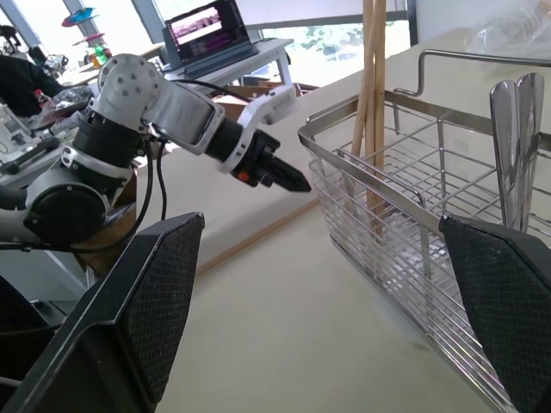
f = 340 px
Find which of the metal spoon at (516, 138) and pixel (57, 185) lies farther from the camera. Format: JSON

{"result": "pixel (57, 185)"}

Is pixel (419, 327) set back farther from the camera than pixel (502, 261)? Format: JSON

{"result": true}

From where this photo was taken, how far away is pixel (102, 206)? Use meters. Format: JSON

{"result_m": 0.317}

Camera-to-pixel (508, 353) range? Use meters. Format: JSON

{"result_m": 0.071}

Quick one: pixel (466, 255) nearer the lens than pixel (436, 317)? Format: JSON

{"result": true}

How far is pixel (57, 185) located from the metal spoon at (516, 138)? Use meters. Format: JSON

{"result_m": 0.337}

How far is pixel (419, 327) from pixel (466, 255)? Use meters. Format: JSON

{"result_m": 0.184}

